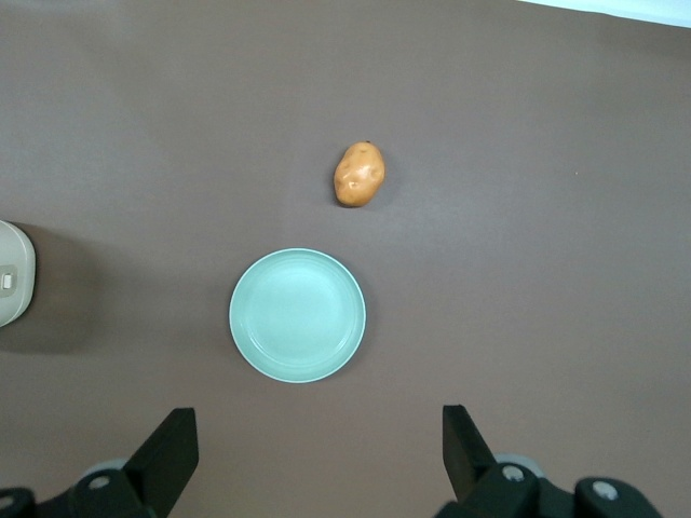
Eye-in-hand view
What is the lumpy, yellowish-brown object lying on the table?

It looks like a potato.

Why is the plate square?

The plate isn't square; it is round.

distance from camera to the nearby green plate at pixel (x=298, y=315)?

24.4 inches

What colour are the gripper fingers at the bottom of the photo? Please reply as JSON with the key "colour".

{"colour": "black"}

